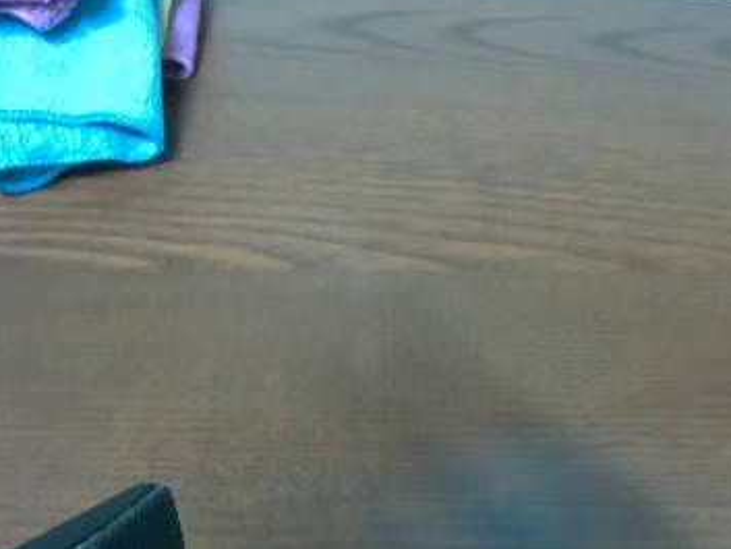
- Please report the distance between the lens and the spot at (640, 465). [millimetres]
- About 242 mm.
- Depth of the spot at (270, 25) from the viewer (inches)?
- The camera is 19.6 in from the spot at (270, 25).
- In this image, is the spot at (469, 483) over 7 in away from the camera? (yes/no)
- yes
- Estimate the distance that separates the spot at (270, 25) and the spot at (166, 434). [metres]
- About 0.332 m.
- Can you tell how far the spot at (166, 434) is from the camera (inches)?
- Depth: 10.3 in.
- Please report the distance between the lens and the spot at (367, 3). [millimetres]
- 525 mm, roughly.
